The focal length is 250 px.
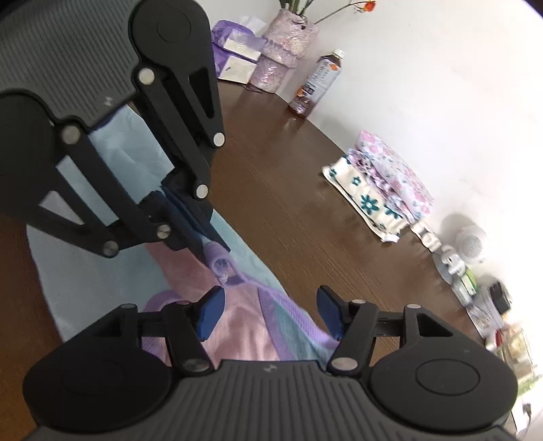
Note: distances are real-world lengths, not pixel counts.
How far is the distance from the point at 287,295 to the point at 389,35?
64.5cm

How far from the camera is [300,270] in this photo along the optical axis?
24.4 centimetres

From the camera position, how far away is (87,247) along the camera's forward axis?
0.086 metres

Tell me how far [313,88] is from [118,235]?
601mm

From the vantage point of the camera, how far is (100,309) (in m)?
0.121

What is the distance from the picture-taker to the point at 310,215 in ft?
1.038

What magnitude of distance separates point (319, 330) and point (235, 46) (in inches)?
22.71

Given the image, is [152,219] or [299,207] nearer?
[152,219]

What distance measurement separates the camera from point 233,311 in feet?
0.574

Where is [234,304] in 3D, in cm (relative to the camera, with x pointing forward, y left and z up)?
(17.9, 2.7, -5.5)

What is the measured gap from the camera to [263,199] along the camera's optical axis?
0.288 m

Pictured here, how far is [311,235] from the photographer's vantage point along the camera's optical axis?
0.291 metres

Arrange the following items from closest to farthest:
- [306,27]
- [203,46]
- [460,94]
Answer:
1. [203,46]
2. [460,94]
3. [306,27]

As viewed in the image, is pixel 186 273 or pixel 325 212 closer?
pixel 186 273

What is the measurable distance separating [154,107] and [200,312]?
0.284 ft

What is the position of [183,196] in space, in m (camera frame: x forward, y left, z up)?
(0.118, 0.043, 0.016)

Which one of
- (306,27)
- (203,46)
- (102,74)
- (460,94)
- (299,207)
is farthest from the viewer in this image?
(306,27)

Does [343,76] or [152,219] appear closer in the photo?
[152,219]

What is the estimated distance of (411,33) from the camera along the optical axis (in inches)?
15.78

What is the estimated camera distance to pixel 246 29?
44.7 centimetres

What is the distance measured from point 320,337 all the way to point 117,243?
168 millimetres

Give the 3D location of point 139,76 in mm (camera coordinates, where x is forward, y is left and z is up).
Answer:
(80, 55, 63)

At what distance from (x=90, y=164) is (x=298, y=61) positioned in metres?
0.689
